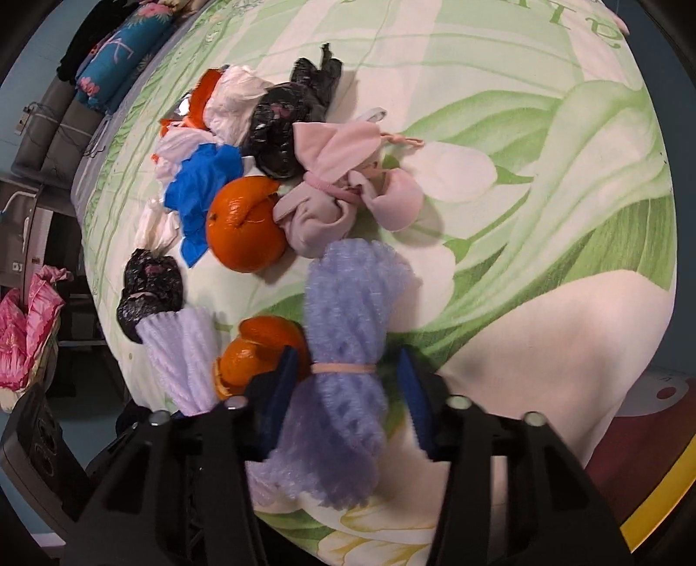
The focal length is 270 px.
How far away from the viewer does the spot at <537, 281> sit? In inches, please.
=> Approximately 4.0 in.
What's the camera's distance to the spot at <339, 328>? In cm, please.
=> Approximately 10.1 cm.
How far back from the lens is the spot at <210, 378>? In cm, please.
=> Approximately 14.0 cm.
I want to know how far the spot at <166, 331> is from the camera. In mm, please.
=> Approximately 145 mm.
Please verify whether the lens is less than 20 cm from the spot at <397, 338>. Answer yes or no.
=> Yes.
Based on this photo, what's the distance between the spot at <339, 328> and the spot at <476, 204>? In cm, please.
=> Approximately 8.9 cm.
